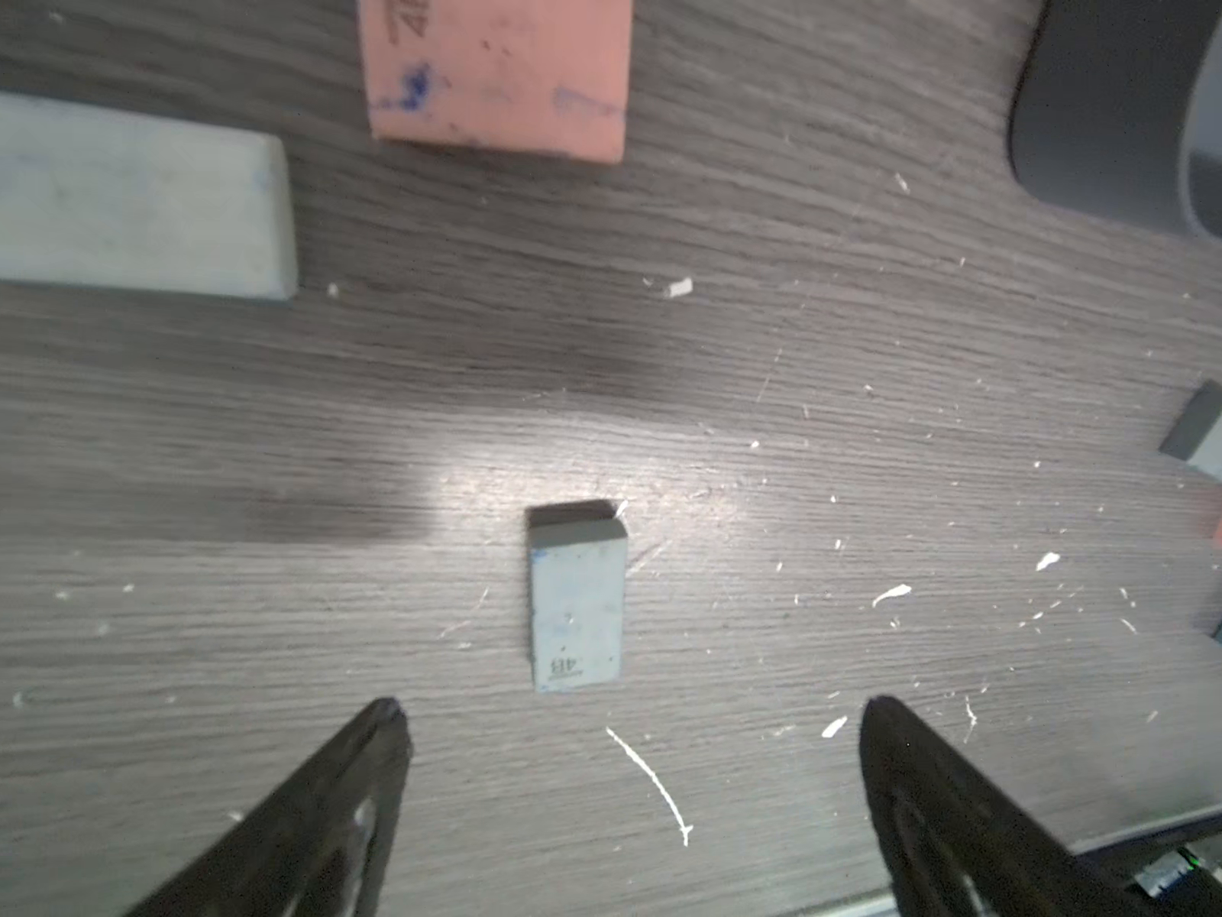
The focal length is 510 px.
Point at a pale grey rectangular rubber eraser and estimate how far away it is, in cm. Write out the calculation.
Pixel: (577, 552)
Edges: (577, 522), (580, 686)
Apparent size = √((580 − 577)² + (686 − 522)²) = 164 px
Physical size ≈ 4.5 cm
Distance from the camera = focal length × physical size / apparent size = 510 × 4.5 / 164 = 14.0 cm
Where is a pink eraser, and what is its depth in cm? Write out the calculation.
Pixel: (506, 74)
Edges: (366, 81), (628, 81)
Apparent size = 628 − 366 = 262 px
Physical size ≈ 4.5 cm
Distance from the camera = focal length × physical size / apparent size = 510 × 4.5 / 262 = 8.8 cm
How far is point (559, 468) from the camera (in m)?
0.13
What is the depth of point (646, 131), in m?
0.10
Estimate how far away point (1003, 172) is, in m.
0.13
